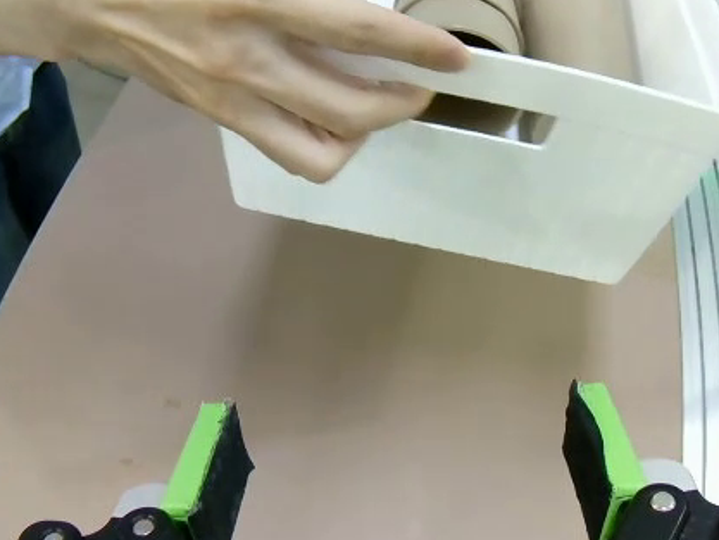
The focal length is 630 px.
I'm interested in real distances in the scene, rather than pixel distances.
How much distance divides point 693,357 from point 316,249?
44.8 cm

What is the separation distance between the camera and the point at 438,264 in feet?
1.78

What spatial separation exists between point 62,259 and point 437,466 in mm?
375

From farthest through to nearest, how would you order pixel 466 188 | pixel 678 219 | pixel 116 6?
pixel 678 219 > pixel 466 188 > pixel 116 6

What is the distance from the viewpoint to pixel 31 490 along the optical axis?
0.42 meters

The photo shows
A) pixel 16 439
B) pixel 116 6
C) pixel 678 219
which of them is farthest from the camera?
pixel 678 219

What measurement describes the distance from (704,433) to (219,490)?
0.64 metres

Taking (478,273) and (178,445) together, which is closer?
(178,445)

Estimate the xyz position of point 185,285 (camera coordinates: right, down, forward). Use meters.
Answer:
(-0.150, 0.015, 0.525)

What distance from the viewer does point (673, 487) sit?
3.72 inches

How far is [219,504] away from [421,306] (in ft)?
1.36

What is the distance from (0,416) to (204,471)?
44.2 cm

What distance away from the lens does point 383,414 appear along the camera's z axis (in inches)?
18.54

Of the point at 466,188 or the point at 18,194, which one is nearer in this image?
the point at 466,188

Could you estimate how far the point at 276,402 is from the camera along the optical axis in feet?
1.55

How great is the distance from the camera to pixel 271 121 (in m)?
0.21

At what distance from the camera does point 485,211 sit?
293 mm

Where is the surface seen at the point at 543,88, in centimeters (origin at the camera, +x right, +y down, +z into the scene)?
(6.9, -6.7, 22.0)

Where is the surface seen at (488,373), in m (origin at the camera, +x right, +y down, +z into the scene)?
(0.104, 0.084, 0.490)

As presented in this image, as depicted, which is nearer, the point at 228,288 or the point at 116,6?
the point at 116,6

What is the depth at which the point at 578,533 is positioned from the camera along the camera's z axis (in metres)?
0.42

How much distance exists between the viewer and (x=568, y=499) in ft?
1.43

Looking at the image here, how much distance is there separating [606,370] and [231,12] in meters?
0.43
